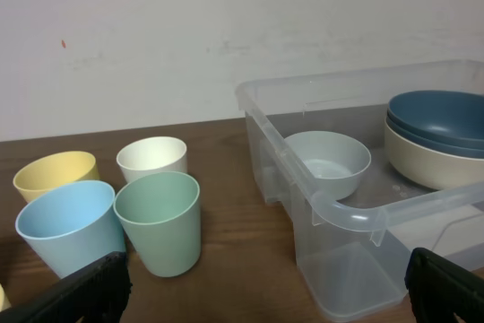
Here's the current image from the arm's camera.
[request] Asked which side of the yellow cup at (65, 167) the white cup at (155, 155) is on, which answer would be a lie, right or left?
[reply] Left.
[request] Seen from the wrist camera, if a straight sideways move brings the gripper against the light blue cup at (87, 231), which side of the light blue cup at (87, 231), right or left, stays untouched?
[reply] Left.
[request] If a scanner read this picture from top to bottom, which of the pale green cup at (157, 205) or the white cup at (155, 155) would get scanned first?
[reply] The white cup.
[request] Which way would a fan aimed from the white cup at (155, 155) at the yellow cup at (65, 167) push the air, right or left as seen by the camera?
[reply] Left.
